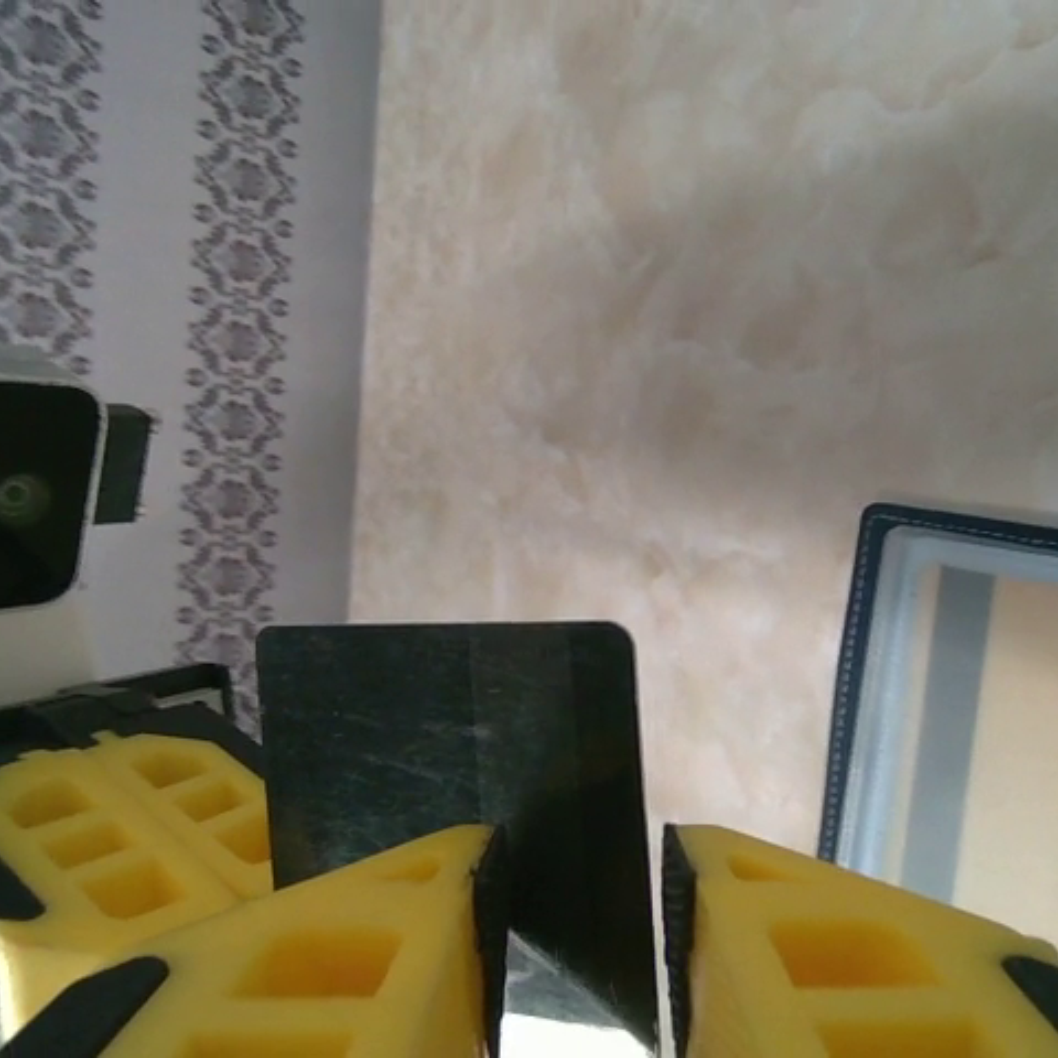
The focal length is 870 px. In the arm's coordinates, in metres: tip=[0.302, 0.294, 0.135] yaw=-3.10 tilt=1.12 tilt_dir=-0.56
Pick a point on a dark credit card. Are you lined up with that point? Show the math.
Dark credit card: at (452, 730)
Going straight down, the gripper lands at: (588, 866)
Offset right in the picture ≈ -0.010 m
Offset up in the picture ≈ 0.014 m
Picture right, in the arm's axes = (cos(yaw), sin(yaw)) = (cos(-3.10), sin(-3.10)) = (-0.999, -0.042)
Picture up, in the arm's axes = (-sin(yaw), cos(yaw)) = (0.042, -0.999)
Move = offset right × picture right + offset up × picture up = -0.010 × (-0.999, -0.042) + 0.014 × (0.042, -0.999) = (0.011, -0.014) m
New position = tip + move = (0.302, 0.294) + (0.011, -0.014) = (0.313, 0.280) m
Distance to move = √(0.011² + (-0.014)²) = 0.018 m
Lined up (within 0.02 m)? 0.018 < 0.02, so yes
